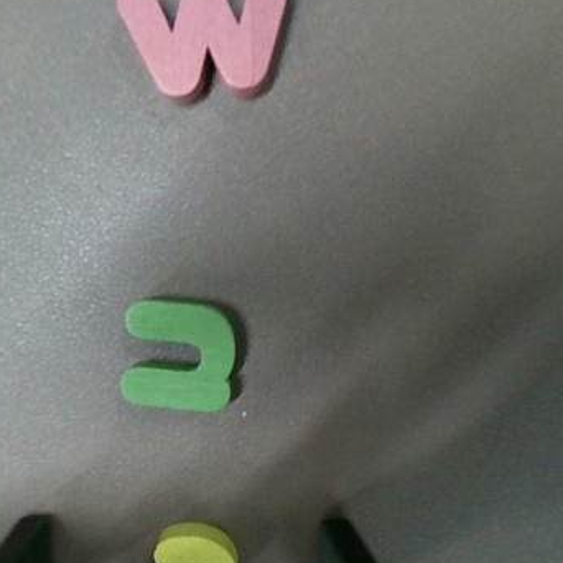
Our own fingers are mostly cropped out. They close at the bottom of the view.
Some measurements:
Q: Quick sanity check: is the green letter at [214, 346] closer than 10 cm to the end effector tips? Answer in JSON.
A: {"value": true}
